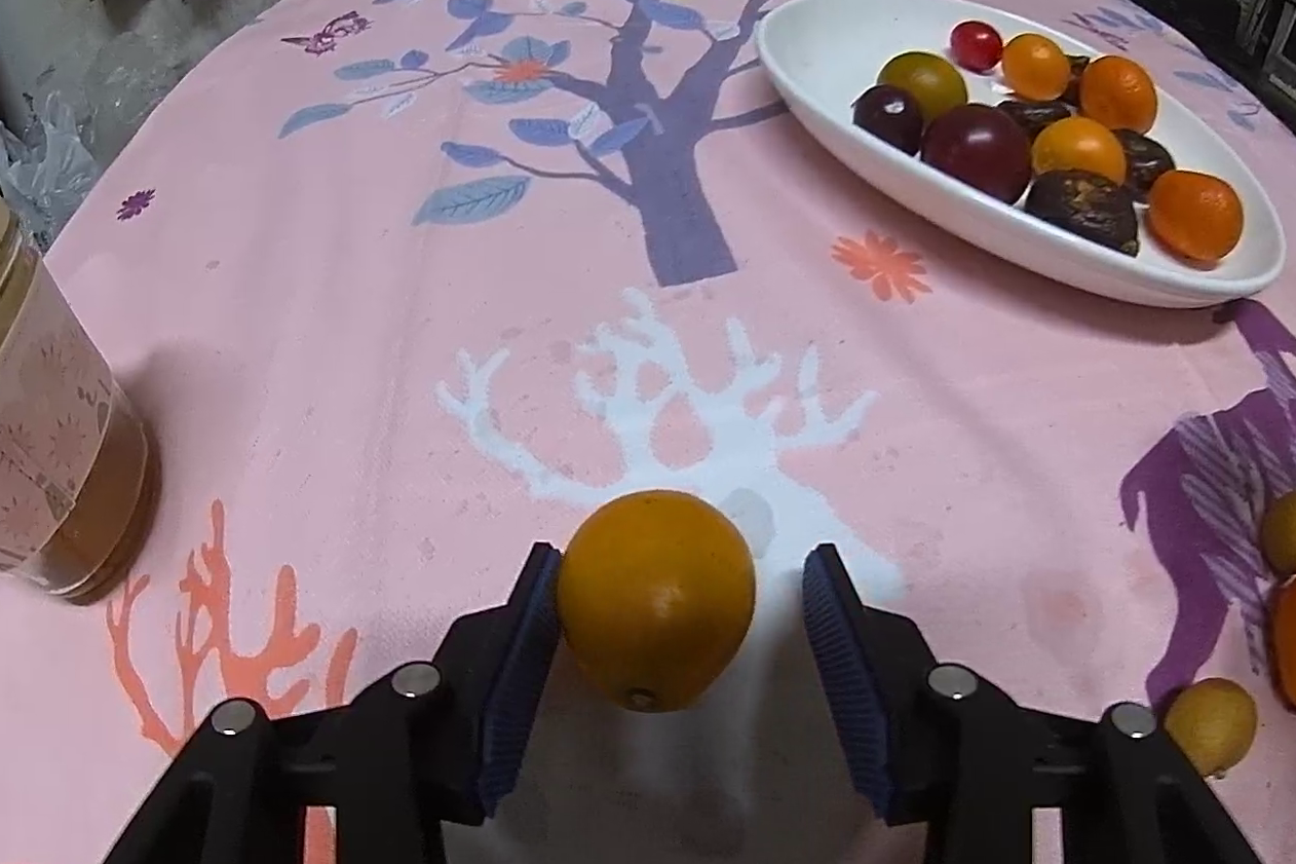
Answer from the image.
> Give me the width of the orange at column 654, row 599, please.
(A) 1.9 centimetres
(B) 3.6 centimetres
B
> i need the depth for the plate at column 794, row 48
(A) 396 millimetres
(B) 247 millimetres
B
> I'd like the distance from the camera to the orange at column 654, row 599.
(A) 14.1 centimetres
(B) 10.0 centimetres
B
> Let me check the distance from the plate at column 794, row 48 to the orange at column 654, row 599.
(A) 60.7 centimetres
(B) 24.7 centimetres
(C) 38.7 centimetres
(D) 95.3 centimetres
B
